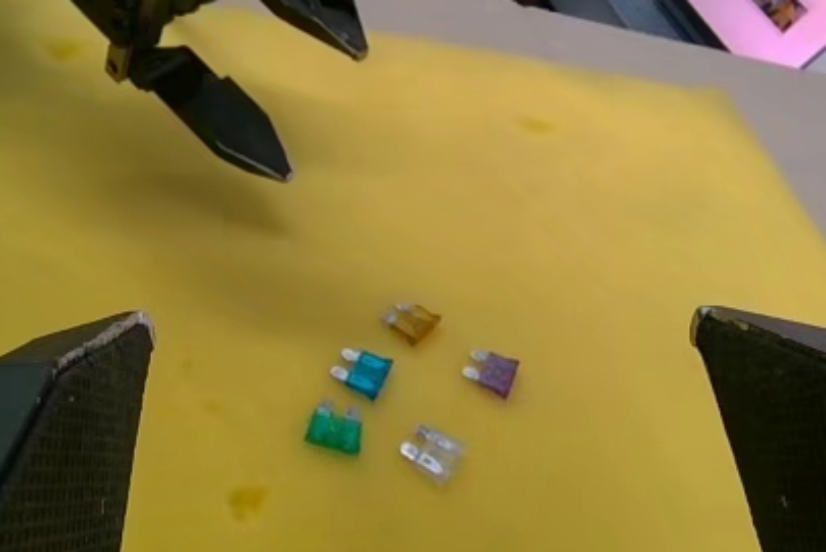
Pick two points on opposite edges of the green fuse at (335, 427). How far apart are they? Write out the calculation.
Physical size ≈ 1.7 cm
Edges: (310, 420), (361, 434)
Size in pixels = √((361 − 310)² + (434 − 420)²) = 53 px
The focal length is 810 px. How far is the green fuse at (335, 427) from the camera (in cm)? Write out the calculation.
Distance = focal length × physical size ÷ size in pixels = 810 × 1.7 ÷ 53 = 26.0 cm
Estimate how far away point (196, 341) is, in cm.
27.7
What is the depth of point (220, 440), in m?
0.253
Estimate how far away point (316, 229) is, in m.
0.331
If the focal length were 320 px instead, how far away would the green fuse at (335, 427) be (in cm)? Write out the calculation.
Distance = focal length × physical size ÷ size in pixels = 320 × 1.7 ÷ 53 = 10.3 cm
